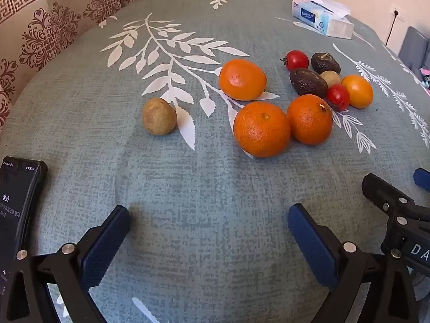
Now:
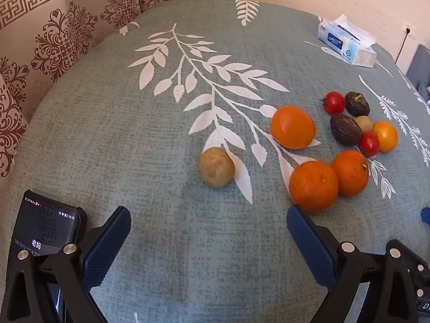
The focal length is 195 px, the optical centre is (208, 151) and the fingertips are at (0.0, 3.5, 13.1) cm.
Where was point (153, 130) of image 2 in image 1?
[114, 96]
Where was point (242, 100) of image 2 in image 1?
[198, 65]
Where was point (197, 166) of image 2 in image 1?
[142, 117]
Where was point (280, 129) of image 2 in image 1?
[228, 82]
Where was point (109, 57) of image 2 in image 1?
[86, 46]
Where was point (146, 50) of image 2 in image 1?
[118, 36]
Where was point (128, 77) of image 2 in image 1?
[99, 59]
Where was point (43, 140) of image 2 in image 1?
[24, 116]
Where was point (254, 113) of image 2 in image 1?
[208, 74]
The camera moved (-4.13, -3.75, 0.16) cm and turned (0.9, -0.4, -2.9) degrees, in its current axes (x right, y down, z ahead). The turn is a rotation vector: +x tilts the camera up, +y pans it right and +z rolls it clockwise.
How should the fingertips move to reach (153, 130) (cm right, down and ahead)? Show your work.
In image 1: (114, 96)
Lens distortion: too large to triangulate
Estimated depth ≈ 17.3 cm
Right of the camera ≈ -5.0 cm
Down from the camera ≈ -2.0 cm
Offset = (right, down, depth) − fingertips = (-5.0, -2.0, 17.3) − (0.0, 3.5, 13.1) = (-5.0, -5.5, 4.2) cm
Between the fingers? no
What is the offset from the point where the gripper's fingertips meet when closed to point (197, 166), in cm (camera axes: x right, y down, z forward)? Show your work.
In image 1: (142, 117)
Lens distortion: small
Without the rotation = (142, 117) rotated by (-0.9, 0.4, 2.9) degrees = (145, 117)
Parallax in x = 145 − 197 = -52 px
Pixels from centre = 145 − 208 = -63 px
Depth = (focal length × move right − pixels from centre × move ahead) ÷ parallax = (195 × (-4.13) − (-63) × 0.16) ÷ (-52) = (-805.35 − (-10.08)) ÷ (-52) = -795.27 ÷ (-52) = 15.3 cm
Right of the camera = (x − centre x) × depth ÷ focal length = (197 − 208) × 15.3 ÷ 195 = -0.9 cm
Down from the camera = (y − centre y) × depth ÷ focal length = (166 − 151) × 15.3 ÷ 195 = 1.2 cm
Offset = (right, down, depth) − fingertips = (-0.9, 1.2, 15.3) − (0.0, 3.5, 13.1) = (-0.9, -2.3, 2.2) cm
Between the fingers? no
